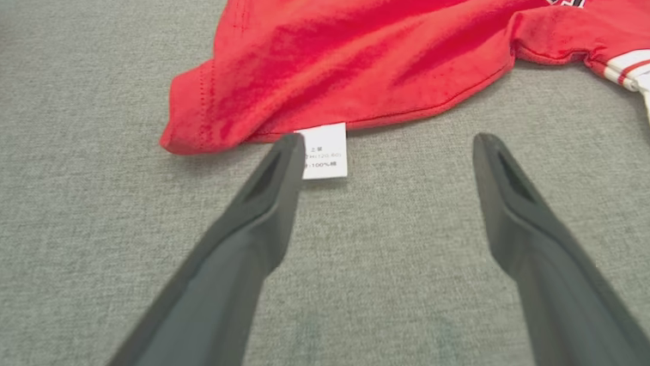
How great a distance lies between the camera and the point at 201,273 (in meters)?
0.072

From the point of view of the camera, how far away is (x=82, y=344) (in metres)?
0.157

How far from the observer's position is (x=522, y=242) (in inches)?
3.02

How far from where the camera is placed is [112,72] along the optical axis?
24.4cm

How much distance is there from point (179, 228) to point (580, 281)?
15.1cm

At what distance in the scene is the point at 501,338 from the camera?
150mm

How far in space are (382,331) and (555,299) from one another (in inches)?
3.74

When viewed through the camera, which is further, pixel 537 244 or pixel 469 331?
pixel 469 331

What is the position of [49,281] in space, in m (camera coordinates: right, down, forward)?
(-0.101, 0.036, 0.170)

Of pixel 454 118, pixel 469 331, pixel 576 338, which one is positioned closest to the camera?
pixel 576 338

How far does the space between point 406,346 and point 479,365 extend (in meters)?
0.026

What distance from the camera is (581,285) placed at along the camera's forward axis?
64 mm

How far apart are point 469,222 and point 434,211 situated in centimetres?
1.5

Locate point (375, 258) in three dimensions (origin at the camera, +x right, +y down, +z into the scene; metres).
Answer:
(0.020, 0.029, 0.168)

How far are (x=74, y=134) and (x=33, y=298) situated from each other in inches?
3.22

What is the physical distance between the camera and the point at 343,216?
0.178 metres

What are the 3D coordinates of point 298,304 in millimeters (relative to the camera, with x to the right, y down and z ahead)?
(-9, 43, 160)

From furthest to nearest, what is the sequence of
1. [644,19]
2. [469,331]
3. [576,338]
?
[644,19] → [469,331] → [576,338]

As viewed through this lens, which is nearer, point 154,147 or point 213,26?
point 154,147

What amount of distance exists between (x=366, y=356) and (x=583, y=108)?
0.171 metres

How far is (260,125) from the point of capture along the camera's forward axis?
19.9cm

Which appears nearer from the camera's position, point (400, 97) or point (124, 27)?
point (400, 97)

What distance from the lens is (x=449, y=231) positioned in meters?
0.172
